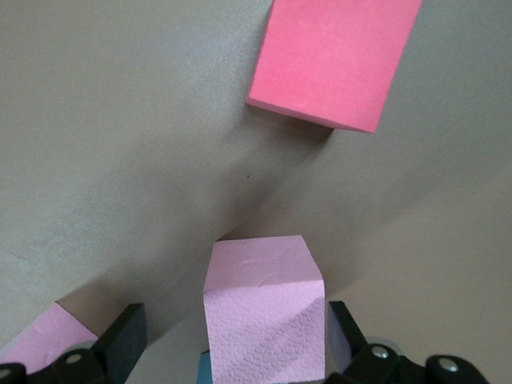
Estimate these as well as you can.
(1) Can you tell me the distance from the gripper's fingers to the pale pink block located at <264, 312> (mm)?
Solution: 19
